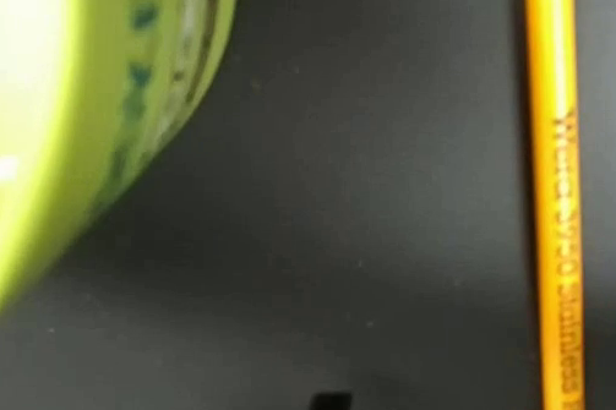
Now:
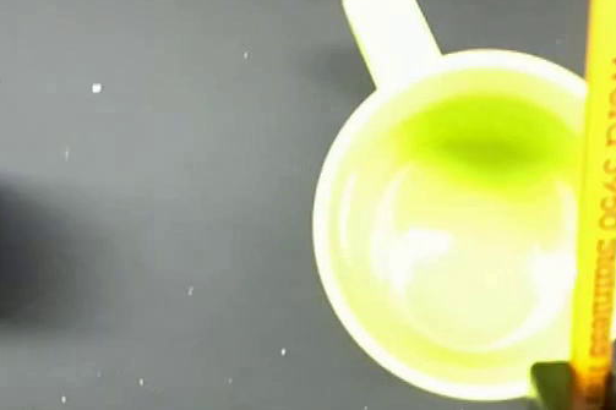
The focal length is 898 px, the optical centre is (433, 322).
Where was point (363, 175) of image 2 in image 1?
out of view
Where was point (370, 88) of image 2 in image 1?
out of view
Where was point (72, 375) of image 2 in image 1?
out of view
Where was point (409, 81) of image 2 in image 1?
out of view
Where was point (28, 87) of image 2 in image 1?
out of view
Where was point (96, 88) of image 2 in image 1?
out of view
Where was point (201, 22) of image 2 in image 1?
out of view
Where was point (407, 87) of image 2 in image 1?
out of view
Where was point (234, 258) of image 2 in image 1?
out of view
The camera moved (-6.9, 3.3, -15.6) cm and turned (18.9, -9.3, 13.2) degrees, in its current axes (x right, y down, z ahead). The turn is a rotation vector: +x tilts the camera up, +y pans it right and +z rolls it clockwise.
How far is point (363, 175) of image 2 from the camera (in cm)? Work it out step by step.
Match in image 1: out of view, so can't triangulate
Depth by eye: about 23.8 cm
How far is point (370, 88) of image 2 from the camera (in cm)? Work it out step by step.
Match in image 1: out of view, so can't triangulate
Depth by eye: about 32.0 cm
